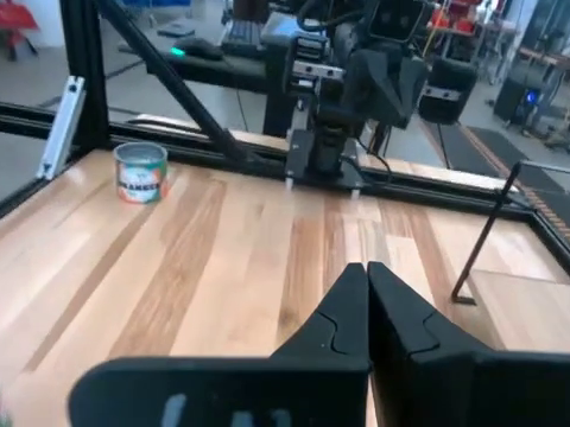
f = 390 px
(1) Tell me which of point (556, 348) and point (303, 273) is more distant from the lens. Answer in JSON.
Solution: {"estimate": "point (303, 273)"}
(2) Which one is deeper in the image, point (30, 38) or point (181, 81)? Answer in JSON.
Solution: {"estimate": "point (30, 38)"}
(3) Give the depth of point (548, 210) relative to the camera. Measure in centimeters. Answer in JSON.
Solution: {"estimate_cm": 62.3}
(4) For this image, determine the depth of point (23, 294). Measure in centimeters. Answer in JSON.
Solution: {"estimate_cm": 36.5}
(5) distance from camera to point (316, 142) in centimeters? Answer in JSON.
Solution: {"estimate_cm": 58.5}
